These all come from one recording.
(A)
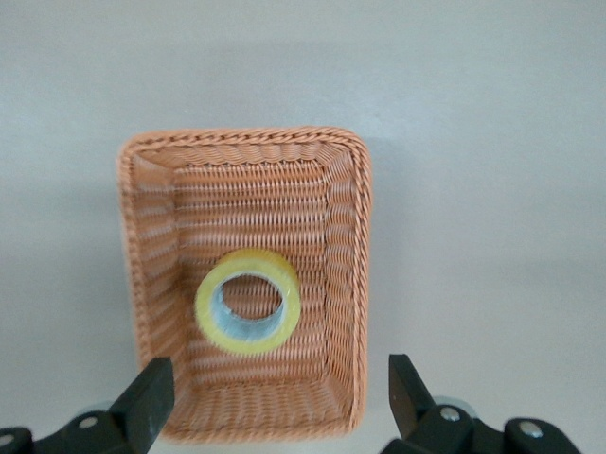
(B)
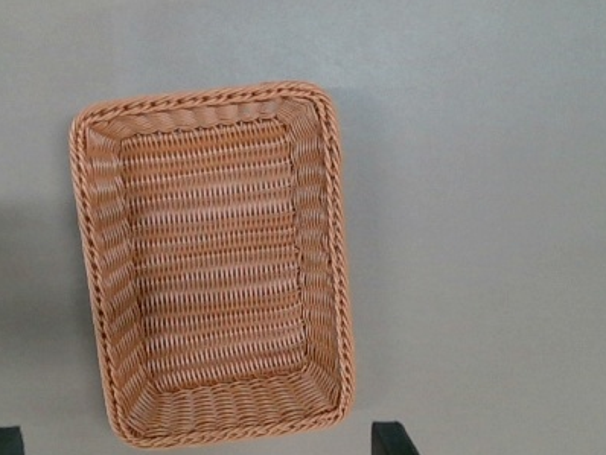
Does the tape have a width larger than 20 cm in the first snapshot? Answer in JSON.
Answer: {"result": false}
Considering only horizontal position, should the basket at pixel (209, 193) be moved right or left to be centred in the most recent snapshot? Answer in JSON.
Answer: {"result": "right"}
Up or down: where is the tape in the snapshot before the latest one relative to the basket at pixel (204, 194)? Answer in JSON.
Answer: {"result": "down"}
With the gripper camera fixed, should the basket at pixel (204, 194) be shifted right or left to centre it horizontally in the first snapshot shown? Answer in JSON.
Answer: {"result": "right"}
